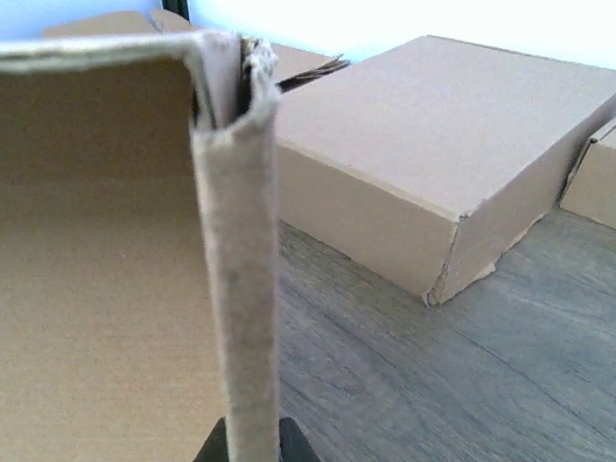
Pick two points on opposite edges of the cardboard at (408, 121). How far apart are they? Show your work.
True span ≈ 19.3 cm
Edges: (330, 76), (552, 205)
Apparent span = √((552 − 330)² + (205 − 76)²) = 257 px
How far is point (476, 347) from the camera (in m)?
0.244
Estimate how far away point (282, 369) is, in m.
0.242
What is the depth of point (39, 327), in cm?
10.8
